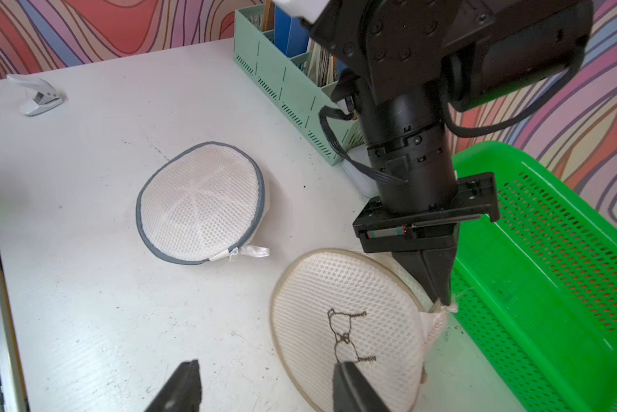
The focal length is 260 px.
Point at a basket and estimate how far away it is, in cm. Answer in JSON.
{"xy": [573, 247], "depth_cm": 38.8}
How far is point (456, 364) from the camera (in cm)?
34.3
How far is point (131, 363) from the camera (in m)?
0.28
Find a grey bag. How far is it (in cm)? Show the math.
Location: (199, 203)
Endpoints: (136, 211), (265, 196)
Size in the image = √((265 - 136)² + (211 - 196)²) = 130 px
Real size ≈ 16.0 cm
Depth = focal length · real size / size in the image = 260 · 16.0 / 130 = 32.0 cm
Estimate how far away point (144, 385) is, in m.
0.28
